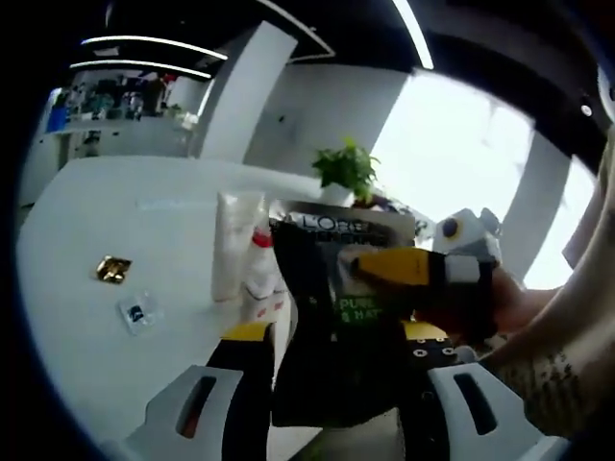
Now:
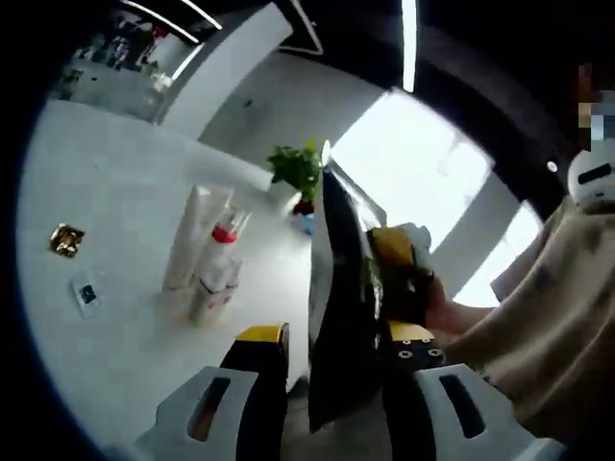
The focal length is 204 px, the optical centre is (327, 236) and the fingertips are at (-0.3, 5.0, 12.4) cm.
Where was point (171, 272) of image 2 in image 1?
[214, 285]
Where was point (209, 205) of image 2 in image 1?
[237, 211]
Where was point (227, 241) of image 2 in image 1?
[268, 245]
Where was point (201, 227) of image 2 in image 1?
[235, 235]
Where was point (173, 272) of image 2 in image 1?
[215, 284]
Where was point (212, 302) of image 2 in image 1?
[261, 309]
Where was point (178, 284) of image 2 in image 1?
[224, 296]
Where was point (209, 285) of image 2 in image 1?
[255, 292]
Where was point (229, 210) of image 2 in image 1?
[265, 214]
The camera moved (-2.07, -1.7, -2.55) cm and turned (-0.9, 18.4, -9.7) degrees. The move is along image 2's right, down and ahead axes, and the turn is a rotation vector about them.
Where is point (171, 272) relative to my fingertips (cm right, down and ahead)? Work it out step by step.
Match in image 1: (214, 285)
Lens distortion: too large to triangulate
Depth by eye ≈ 19.6 cm
Right of the camera ≈ -19.4 cm
Down from the camera ≈ 4.5 cm
From the fingertips = (right, down, depth) - fingertips = (-19.4, 4.5, 19.6) - (-0.3, 5.0, 12.4) = (-19.1, -0.5, 7.2) cm
Would the fingertips close on that exact spot? no
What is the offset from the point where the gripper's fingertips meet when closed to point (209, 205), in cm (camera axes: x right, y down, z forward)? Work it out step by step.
Match in image 1: (237, 211)
Lens distortion: too large to triangulate
Depth by eye ≈ 18.7 cm
Right of the camera ≈ -12.4 cm
Down from the camera ≈ -3.3 cm
From the fingertips = (right, down, depth) - fingertips = (-12.4, -3.3, 18.7) - (-0.3, 5.0, 12.4) = (-12.1, -8.3, 6.3) cm
Would the fingertips close on that exact spot? no
